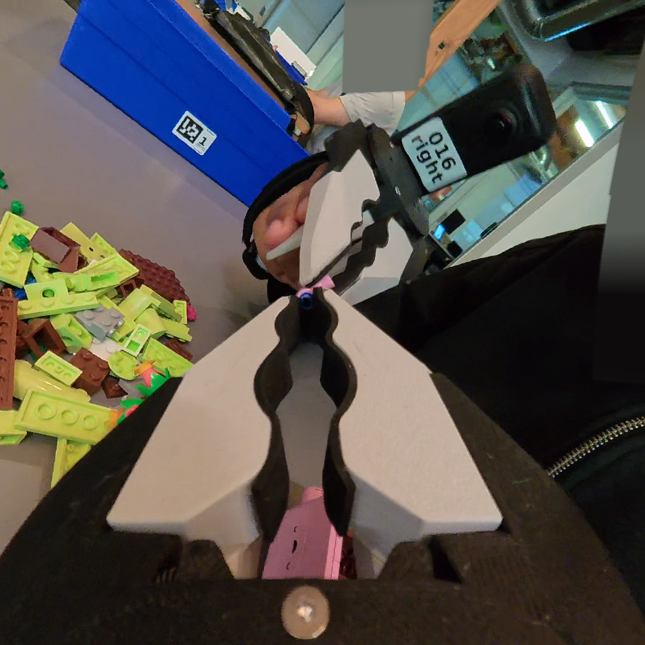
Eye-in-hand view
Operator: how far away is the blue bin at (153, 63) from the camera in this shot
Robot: about 0.41 m
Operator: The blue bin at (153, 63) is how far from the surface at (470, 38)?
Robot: about 5.51 m
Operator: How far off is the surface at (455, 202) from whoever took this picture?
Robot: about 4.24 m
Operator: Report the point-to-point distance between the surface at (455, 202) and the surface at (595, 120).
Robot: about 1.26 m
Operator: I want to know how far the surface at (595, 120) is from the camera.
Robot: about 3.55 m
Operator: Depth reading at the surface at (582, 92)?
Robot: about 3.40 m
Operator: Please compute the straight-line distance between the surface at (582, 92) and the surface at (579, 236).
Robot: about 3.98 m
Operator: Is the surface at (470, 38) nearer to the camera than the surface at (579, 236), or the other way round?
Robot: the surface at (579, 236)
